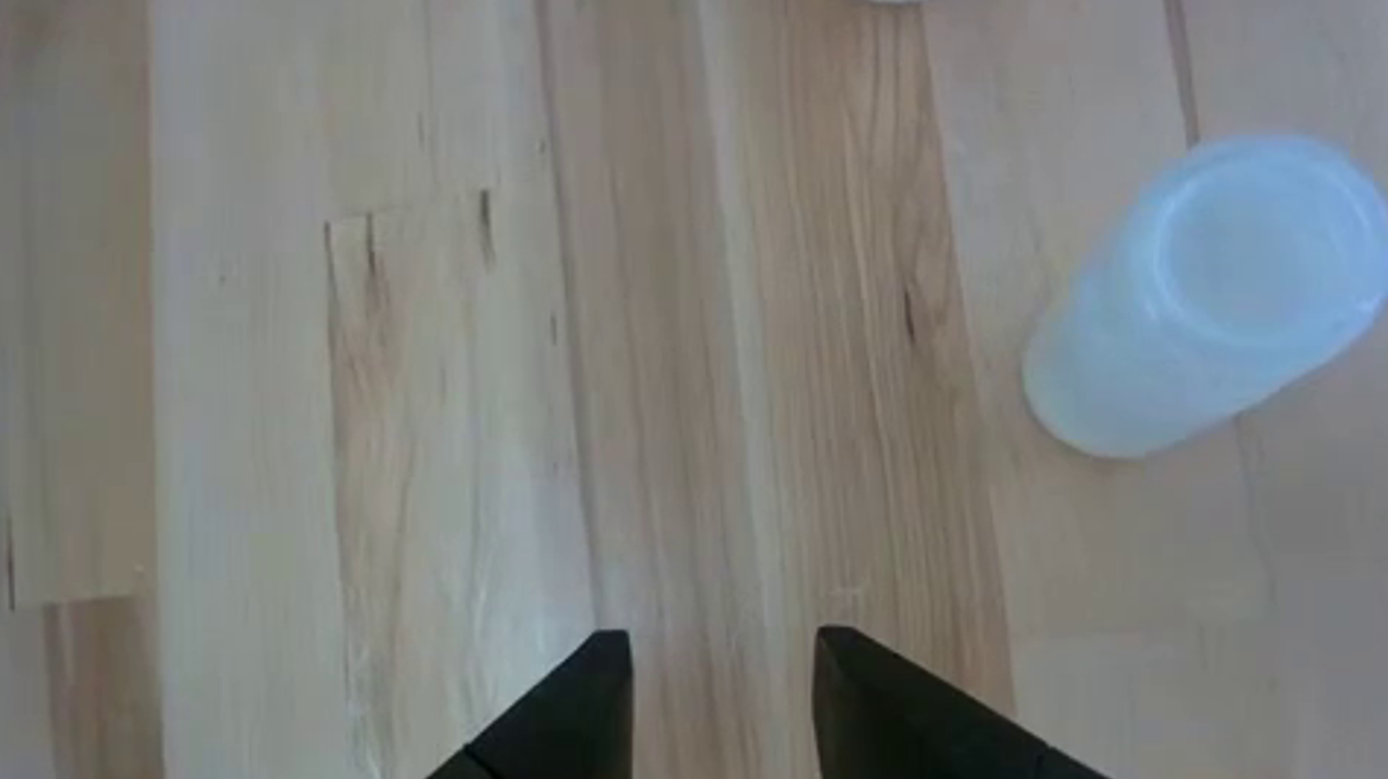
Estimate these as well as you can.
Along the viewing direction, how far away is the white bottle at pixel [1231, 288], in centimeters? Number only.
11.5
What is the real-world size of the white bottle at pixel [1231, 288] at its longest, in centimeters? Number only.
6.1
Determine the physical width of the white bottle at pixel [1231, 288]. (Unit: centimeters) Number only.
2.8
